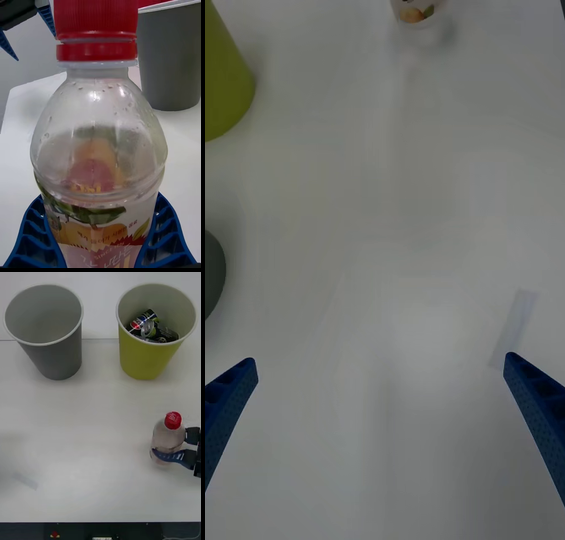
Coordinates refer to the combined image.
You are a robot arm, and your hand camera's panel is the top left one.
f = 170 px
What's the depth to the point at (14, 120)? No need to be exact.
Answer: 54 centimetres
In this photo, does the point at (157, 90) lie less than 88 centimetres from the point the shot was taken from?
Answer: yes
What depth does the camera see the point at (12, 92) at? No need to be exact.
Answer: 77 centimetres
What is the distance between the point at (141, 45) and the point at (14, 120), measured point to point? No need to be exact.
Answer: 44 centimetres
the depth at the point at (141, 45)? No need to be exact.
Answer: 37 centimetres
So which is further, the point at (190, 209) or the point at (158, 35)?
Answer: the point at (158, 35)
